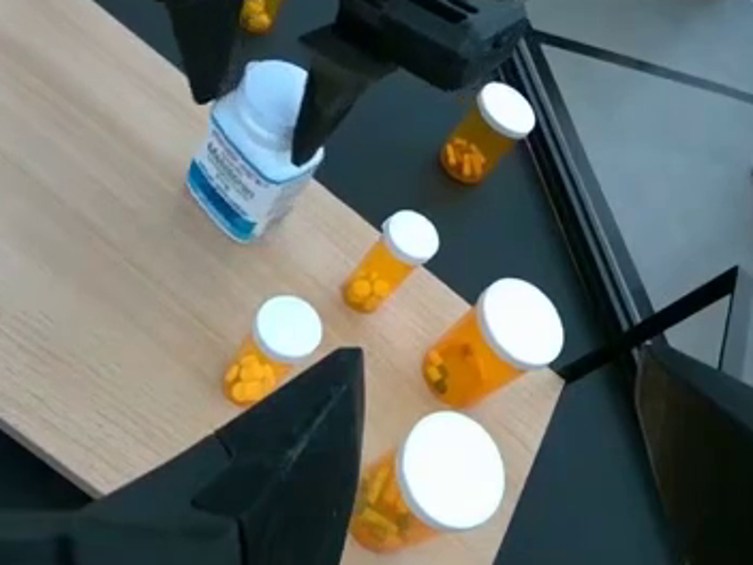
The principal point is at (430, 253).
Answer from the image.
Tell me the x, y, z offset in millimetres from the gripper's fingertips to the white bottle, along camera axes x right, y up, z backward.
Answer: [-94, 50, -199]
